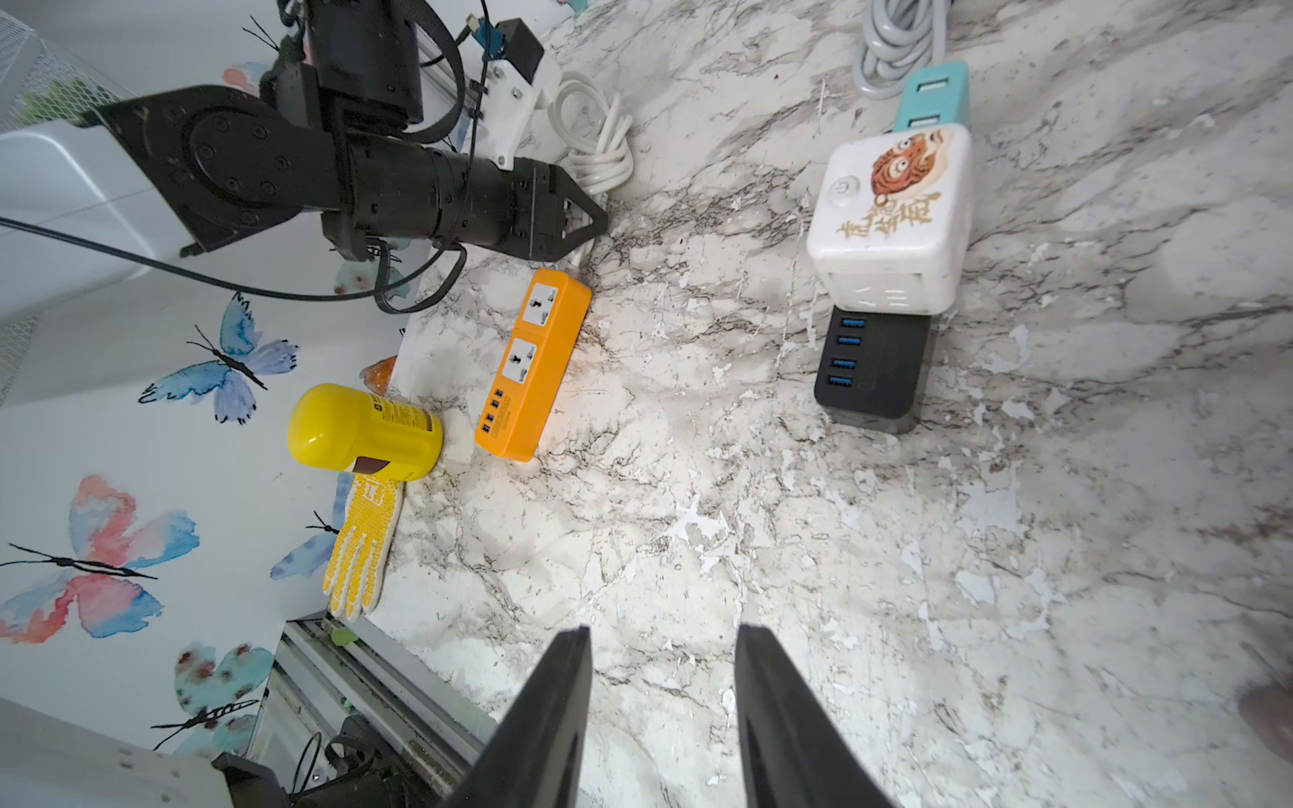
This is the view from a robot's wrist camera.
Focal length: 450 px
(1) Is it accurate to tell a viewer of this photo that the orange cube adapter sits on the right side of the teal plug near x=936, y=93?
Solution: no
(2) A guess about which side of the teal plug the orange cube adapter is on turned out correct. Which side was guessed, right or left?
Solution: left
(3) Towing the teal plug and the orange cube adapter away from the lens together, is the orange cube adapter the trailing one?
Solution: no
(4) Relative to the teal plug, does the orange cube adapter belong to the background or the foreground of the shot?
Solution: the background
